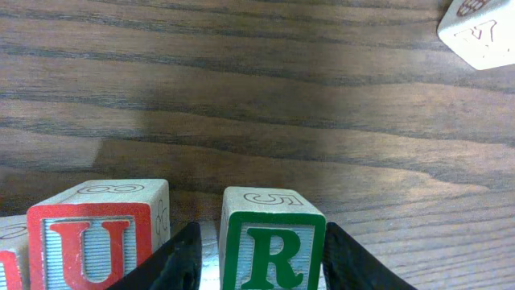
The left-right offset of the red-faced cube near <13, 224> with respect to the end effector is 77 mm left.
